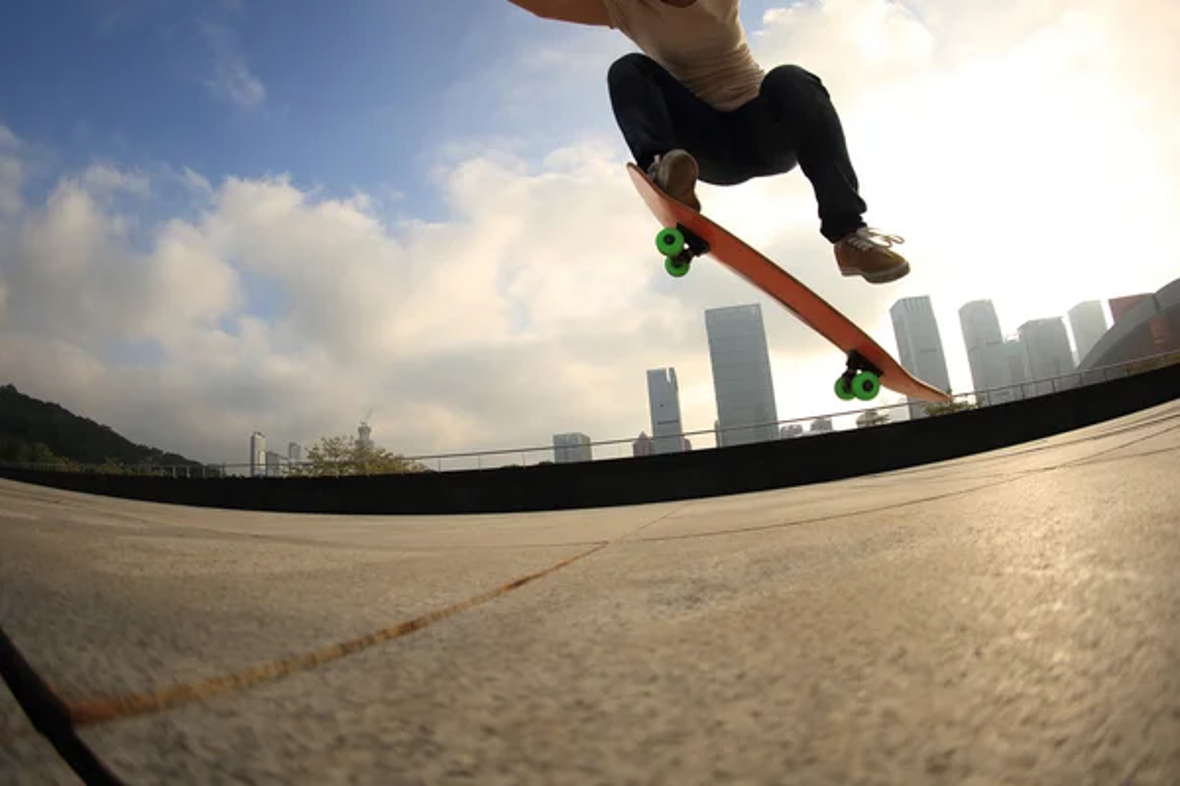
How long do you think the skateboard is? I'd put the skateboard at 0.81m.
